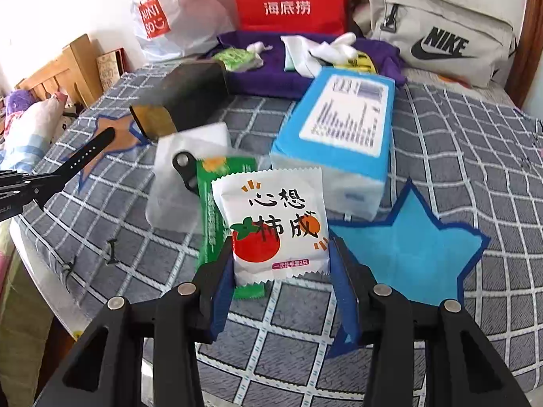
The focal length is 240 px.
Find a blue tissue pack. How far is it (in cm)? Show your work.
Pixel: (339, 127)
Endpoints: (285, 124), (389, 151)
Size in the image = sqrt((389 - 285)**2 + (151 - 124)**2) = 107 px
Actual size ~ 8.7 cm
Distance from the camera = focal length * actual size / size in the image = 240 * 8.7 / 107 = 19.5 cm
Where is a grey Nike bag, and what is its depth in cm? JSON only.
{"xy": [440, 36], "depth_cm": 32.3}
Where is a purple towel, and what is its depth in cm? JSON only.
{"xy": [267, 81], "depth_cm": 30.7}
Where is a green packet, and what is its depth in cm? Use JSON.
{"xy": [210, 170], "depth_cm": 20.9}
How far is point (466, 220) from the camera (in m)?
0.174
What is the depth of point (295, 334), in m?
0.146
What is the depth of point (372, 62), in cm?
35.7
